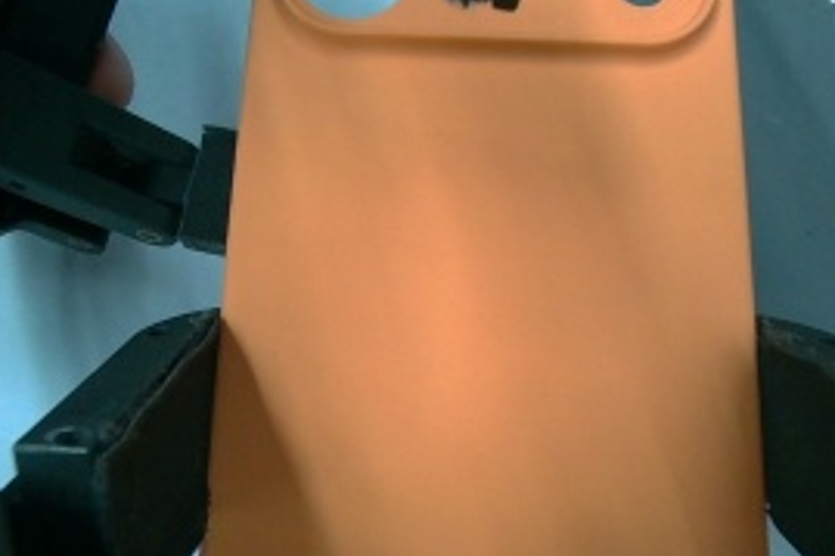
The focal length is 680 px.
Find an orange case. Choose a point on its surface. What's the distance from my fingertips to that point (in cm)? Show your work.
Where the fingertips would meet: pixel (468, 337), depth ~ 11.2 cm
Orange case: pixel (485, 476), depth ~ 8.5 cm
Ahead = object depth - fingertip depth = 8.5 - 11.2 = -2.7 cm
Right of the fingertips ~ 0.0 cm
Down from the fingertips ~ 1.6 cm
Distance = sqrt(ahead**2 + right**2 + down**2) = sqrt((-2.7)**2 + 0.0**2 + 1.6**2) = 3.1 cm
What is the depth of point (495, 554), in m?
0.083
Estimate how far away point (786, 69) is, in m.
0.178
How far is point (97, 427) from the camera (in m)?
0.062
